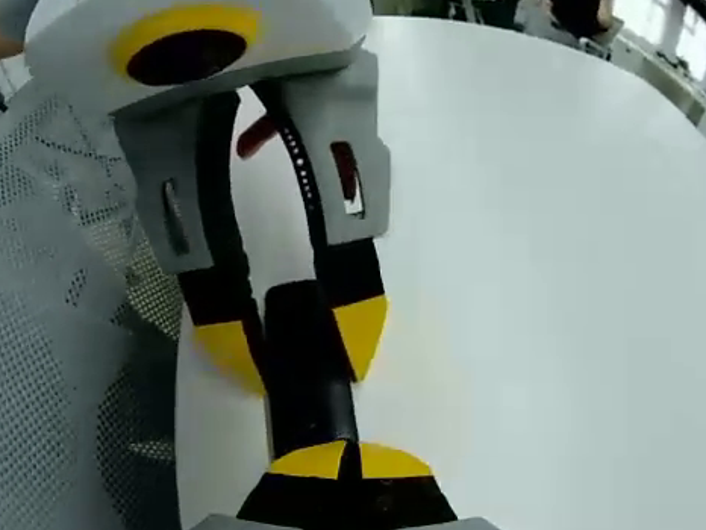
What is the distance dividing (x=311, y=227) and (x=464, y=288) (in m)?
0.102

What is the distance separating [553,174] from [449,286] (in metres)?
0.165

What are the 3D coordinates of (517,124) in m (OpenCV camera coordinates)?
(0.171, -0.148, 0.280)

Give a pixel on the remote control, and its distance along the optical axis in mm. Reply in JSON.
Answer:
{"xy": [305, 377], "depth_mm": 144}

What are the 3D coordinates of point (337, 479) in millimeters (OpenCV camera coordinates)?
(-4, 60, 76)

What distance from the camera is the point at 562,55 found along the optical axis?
1.611 ft

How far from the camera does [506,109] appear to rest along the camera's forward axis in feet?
0.975

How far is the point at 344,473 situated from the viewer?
8.1cm

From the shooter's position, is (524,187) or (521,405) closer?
(521,405)

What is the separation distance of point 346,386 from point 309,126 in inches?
4.51

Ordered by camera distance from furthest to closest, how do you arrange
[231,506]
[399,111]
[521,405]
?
[399,111] > [521,405] > [231,506]

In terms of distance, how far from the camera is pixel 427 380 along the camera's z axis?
150 millimetres

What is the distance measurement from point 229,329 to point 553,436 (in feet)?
0.562

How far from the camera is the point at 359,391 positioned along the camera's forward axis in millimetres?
148

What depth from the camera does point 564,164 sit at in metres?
0.246

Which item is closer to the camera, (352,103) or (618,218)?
(352,103)

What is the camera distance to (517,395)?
0.142 metres

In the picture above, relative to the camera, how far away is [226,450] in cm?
13.1
